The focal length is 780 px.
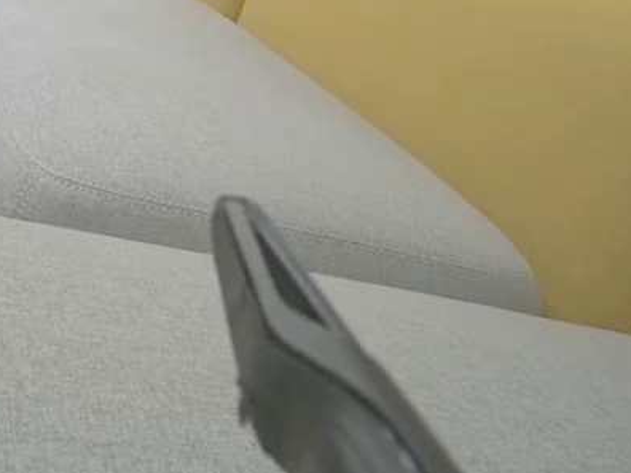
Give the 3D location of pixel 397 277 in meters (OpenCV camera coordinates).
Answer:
(0.066, 0.035, 0.741)

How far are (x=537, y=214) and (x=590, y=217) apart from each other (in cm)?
6.0

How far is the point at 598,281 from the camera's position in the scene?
867 mm

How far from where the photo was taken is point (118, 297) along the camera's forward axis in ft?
1.202

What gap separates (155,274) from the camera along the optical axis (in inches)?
16.33

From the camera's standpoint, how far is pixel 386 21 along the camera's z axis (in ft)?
4.032

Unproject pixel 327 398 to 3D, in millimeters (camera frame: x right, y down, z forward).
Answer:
(1, 15, 80)

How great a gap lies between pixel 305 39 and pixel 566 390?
103.6cm

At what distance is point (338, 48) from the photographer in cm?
132.4

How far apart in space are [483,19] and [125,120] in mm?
553

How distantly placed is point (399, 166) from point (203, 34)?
1.409 ft

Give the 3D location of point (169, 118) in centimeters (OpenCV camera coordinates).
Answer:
(-13.1, -10.9, 72.1)

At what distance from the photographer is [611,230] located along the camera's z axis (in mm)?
862

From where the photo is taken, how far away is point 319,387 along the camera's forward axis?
0.081 meters

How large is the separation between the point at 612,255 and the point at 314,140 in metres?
0.293

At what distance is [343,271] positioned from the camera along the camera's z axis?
71.1 cm

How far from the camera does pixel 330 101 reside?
3.700 ft

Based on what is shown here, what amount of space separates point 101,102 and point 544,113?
496 mm
